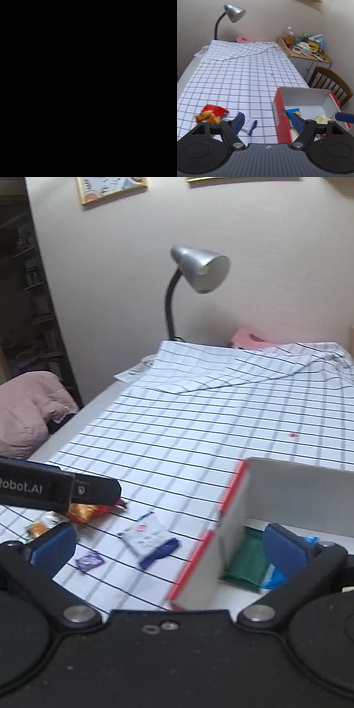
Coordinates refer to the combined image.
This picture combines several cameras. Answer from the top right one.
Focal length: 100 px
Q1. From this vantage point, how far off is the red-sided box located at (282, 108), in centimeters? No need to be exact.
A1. That's 31 cm.

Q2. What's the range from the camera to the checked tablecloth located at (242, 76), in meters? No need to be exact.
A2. It's roughly 0.56 m from the lens.

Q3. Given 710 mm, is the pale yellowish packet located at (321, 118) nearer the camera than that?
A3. yep

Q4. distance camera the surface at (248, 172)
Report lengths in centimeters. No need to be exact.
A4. Looks like 4 cm.

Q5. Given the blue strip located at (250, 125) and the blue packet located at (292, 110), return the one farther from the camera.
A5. the blue packet

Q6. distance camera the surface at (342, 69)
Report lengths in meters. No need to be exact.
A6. 0.84 m, roughly.

